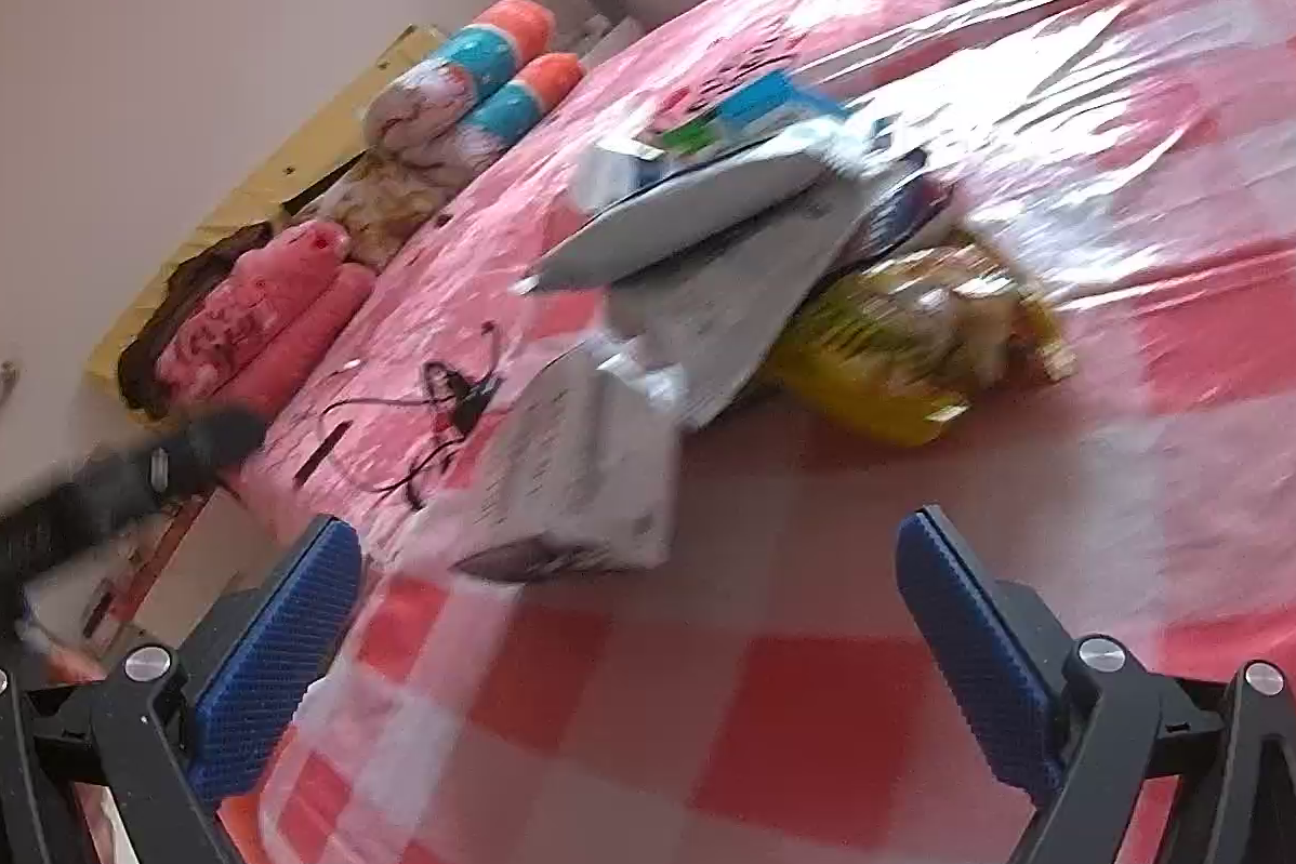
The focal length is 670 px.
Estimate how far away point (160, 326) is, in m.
1.45
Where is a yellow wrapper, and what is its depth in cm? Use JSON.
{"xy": [911, 343], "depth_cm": 15.9}
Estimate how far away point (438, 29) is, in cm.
252.0
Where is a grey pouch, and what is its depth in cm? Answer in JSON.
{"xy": [695, 208], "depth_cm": 21.2}
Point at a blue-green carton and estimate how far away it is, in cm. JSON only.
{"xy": [749, 110], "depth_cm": 26.6}
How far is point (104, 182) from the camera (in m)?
1.69
